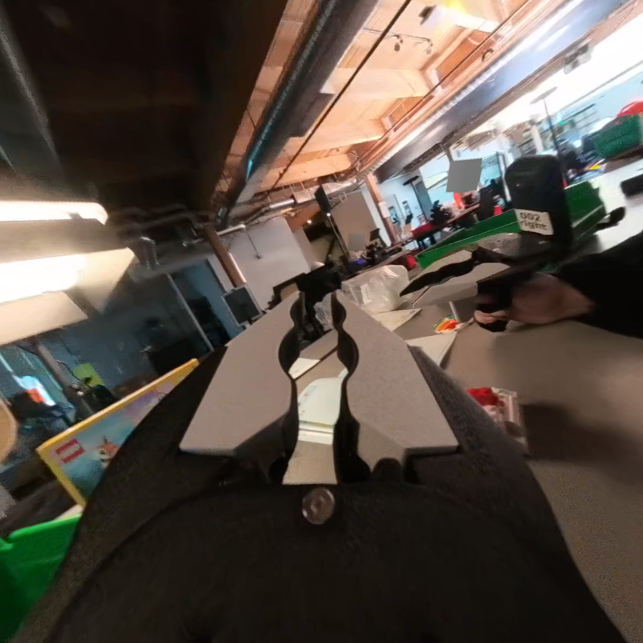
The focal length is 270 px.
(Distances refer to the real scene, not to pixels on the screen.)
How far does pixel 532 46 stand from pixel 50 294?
6675mm

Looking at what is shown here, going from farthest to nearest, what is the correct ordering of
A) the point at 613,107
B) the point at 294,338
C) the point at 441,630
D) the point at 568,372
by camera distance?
the point at 613,107 → the point at 568,372 → the point at 294,338 → the point at 441,630

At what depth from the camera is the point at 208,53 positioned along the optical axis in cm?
269.2

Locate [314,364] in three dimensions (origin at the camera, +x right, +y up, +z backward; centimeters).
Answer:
(-1.4, -9.6, -59.5)

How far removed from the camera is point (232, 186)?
4441 mm

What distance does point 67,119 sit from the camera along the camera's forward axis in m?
2.581

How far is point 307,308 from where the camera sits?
2.365 metres

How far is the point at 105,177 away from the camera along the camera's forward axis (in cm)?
327.1

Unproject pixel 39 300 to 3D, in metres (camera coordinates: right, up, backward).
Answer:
(-0.584, 0.043, -0.558)

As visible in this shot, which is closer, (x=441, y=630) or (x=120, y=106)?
(x=441, y=630)

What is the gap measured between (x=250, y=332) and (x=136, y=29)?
11.650 ft

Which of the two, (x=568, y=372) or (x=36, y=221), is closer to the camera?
(x=568, y=372)

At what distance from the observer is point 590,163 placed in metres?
3.931

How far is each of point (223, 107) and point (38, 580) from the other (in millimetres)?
3826

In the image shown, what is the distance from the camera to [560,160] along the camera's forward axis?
0.244 meters

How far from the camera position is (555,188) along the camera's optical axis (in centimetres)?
25.6

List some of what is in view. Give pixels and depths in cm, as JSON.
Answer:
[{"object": "lego build", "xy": [496, 405], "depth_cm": 19.0}, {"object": "tabletop", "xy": [557, 365], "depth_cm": 25.4}]

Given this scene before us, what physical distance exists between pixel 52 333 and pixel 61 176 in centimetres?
347.1
